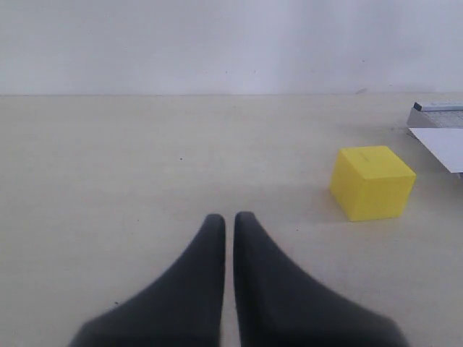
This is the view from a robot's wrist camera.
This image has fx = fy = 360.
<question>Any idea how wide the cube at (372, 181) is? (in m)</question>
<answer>0.091 meters</answer>
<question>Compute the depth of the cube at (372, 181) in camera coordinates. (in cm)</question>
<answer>36.4 centimeters</answer>
